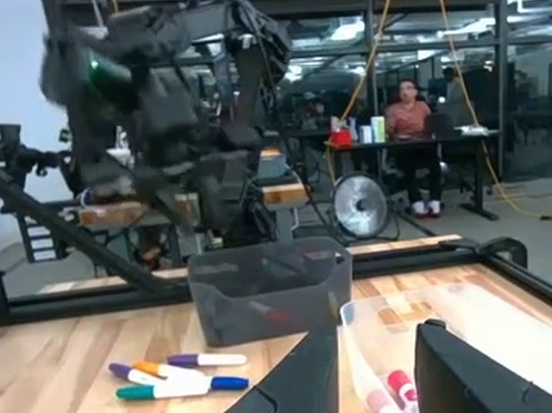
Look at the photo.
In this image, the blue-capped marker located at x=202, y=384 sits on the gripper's left.
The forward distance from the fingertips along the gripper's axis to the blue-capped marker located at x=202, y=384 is 12.6 inches.
